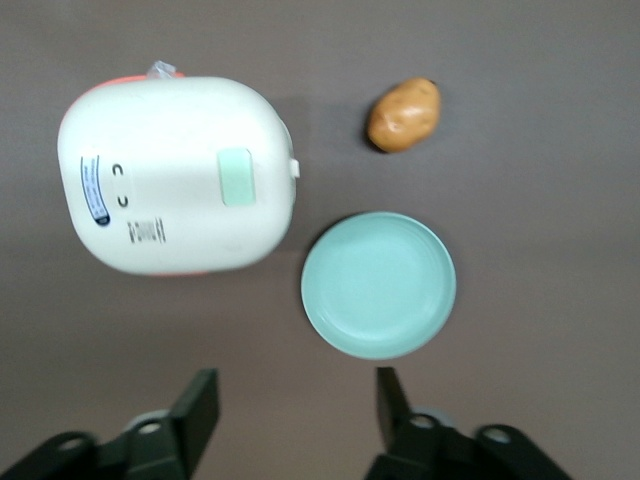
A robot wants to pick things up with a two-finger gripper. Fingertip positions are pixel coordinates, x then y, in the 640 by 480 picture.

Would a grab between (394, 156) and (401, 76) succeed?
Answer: Yes

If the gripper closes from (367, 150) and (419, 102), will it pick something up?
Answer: No

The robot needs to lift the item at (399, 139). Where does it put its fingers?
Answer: [[379, 89], [426, 146]]

